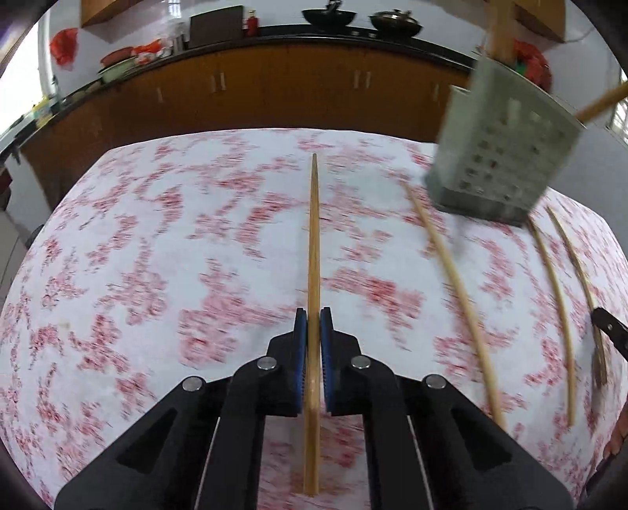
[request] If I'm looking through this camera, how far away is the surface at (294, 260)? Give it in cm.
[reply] Estimated at 15.3 cm.
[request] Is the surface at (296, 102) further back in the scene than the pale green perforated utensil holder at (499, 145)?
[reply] yes
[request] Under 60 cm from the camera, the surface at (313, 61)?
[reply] no
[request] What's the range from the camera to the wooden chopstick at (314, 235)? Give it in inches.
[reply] Depth: 6.4 in.
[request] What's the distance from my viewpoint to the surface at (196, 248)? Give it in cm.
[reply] The surface at (196, 248) sits about 15.6 cm away.
